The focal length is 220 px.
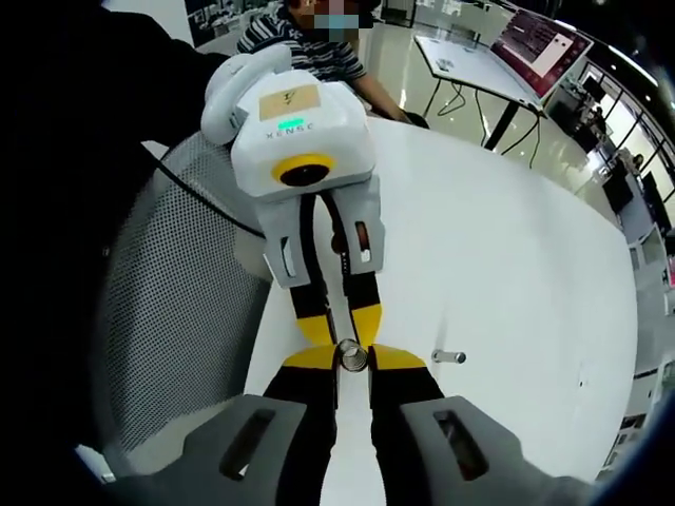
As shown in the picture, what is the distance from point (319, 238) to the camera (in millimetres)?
290

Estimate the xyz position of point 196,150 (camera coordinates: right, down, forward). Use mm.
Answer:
(-137, -94, 158)

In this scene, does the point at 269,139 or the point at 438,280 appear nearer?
the point at 269,139

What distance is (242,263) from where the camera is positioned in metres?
0.250

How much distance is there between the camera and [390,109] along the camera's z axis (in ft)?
2.147

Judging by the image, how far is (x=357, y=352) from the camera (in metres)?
0.116

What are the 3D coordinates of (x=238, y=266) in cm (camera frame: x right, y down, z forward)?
(-12.6, 1.7, 24.5)

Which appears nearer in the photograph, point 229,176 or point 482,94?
point 229,176

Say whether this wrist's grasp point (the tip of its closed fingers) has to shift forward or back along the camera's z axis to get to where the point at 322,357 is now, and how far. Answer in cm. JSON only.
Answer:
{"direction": "back", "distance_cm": 3.1}

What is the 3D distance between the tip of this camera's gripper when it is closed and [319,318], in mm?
34

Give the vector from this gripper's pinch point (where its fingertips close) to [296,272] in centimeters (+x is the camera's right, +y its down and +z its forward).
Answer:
(-3.5, -4.8, 1.7)

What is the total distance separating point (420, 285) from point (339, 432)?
0.204m

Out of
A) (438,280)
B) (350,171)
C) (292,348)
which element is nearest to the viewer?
(350,171)

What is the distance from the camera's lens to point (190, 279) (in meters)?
0.186

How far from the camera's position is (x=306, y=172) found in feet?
0.290

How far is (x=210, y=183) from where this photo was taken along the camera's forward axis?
18.8cm

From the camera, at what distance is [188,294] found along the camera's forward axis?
18.4 cm

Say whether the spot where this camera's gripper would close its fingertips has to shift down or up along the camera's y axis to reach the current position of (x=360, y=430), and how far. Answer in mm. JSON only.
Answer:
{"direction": "down", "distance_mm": 139}

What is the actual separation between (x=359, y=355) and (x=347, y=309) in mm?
138

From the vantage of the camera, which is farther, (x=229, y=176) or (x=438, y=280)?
(x=438, y=280)

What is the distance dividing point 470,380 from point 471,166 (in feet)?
1.213

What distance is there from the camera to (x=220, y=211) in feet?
0.682

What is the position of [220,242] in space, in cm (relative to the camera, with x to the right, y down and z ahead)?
(-13.5, -0.9, 21.7)

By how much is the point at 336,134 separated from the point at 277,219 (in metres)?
0.076

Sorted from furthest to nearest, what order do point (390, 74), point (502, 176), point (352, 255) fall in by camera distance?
point (390, 74) → point (502, 176) → point (352, 255)

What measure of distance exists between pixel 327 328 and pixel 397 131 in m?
0.397

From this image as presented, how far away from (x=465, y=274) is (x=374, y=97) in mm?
669
